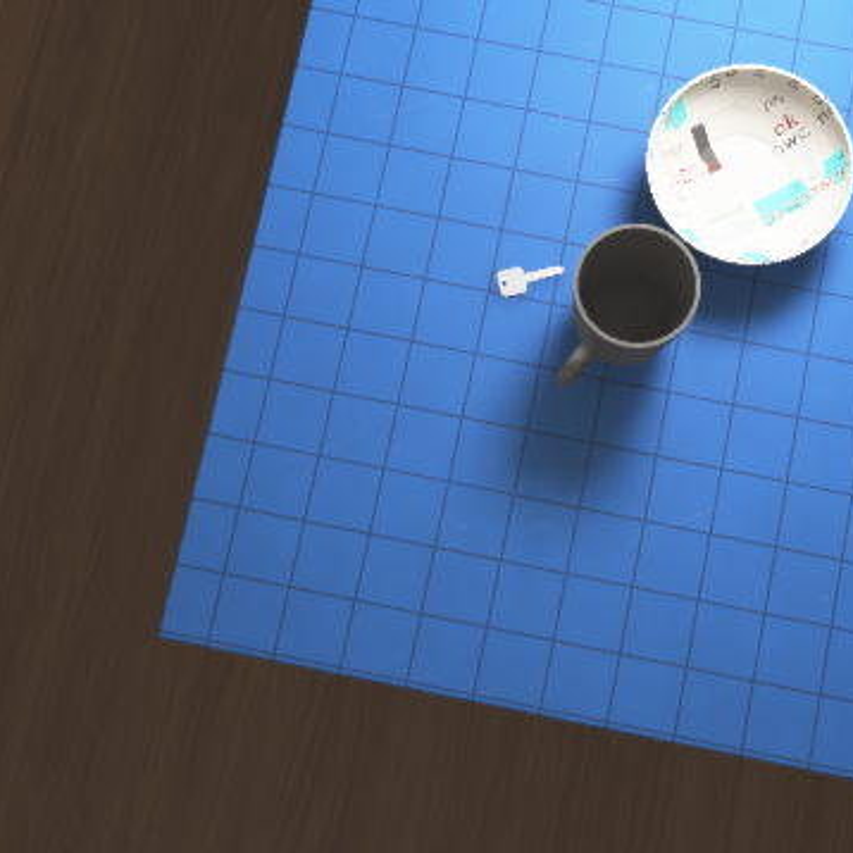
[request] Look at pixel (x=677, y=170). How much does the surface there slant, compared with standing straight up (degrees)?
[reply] 52
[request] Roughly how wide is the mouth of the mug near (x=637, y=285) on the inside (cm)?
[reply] 8.0
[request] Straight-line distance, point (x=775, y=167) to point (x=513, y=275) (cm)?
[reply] 21.6
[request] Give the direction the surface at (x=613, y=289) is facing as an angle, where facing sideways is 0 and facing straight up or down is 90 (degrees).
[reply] 89
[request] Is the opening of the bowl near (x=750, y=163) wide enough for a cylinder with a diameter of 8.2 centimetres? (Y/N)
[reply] Y
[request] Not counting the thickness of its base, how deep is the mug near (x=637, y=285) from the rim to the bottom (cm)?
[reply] 8.7
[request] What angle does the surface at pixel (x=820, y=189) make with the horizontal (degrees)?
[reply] 45
